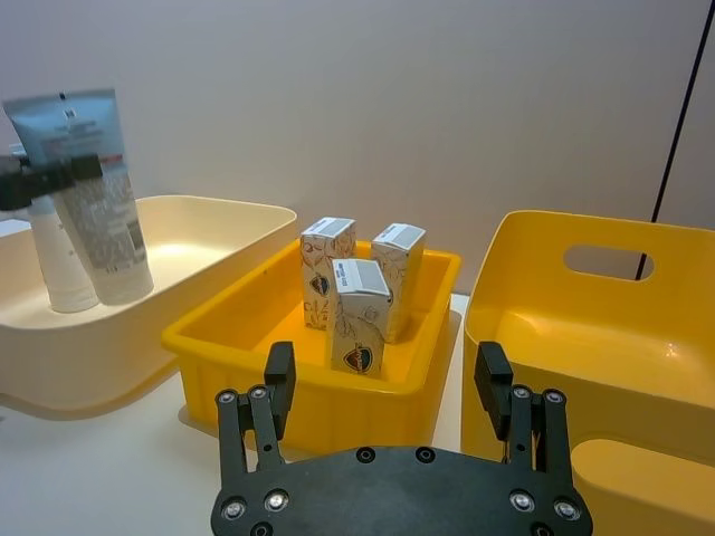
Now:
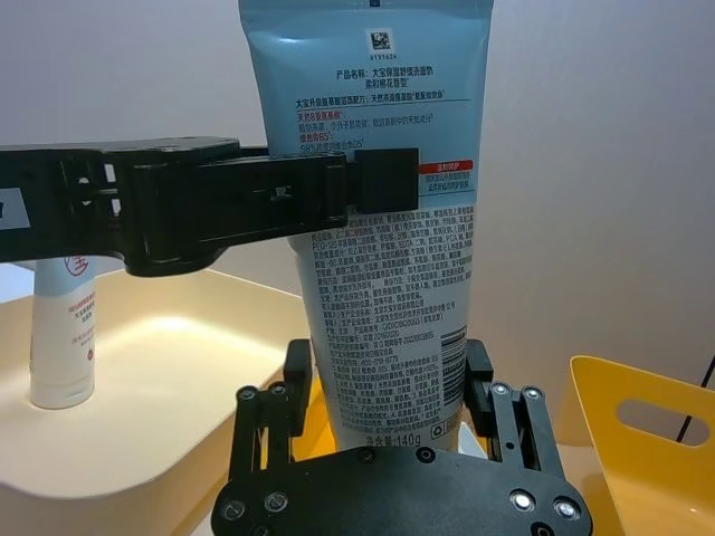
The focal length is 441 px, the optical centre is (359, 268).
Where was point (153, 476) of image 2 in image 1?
[109, 316]
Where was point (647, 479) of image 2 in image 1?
[600, 318]
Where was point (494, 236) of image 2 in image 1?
[430, 111]
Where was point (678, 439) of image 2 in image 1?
[636, 277]
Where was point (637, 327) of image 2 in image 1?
[578, 175]
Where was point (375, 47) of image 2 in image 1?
moved
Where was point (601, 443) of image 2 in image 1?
[554, 291]
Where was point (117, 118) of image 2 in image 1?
[92, 72]
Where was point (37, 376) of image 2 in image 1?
[51, 287]
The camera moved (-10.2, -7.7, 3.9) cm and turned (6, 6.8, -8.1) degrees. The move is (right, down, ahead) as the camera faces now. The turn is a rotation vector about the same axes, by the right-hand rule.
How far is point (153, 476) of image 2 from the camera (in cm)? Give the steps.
Match in image 1: (109, 316)
Lens distortion: small
Corrected for the turn = (109, 316) rotated by (-6, -6.8, 8.1) degrees = (22, 326)
Disparity in y = 326 - 476 = -150 px
Pixels from centre = 326 - 268 = 58 px
Depth = (focal length · move down - pixels from centre · move ahead) / disparity = (441 · (-7.7) - 58 · 3.9) / (-150) = (-3395.7 - 226.2) / (-150) = -3621.9 / (-150) = 24.1 cm
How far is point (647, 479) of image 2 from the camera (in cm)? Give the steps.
Match in image 1: (600, 318)
Lens distortion: small
Corrected for the turn = (600, 318) rotated by (-6, -6.8, 8.1) degrees = (528, 390)
Disparity in x = 528 - 647 = -119 px
Pixels from centre = 528 - 359 = 169 px
Depth = (focal length · move right - pixels from centre · move ahead) / disparity = (441 · (-10.2) - 169 · 3.9) / (-119) = (-4498.2 - 659.1) / (-119) = -5157.3 / (-119) = 43.3 cm
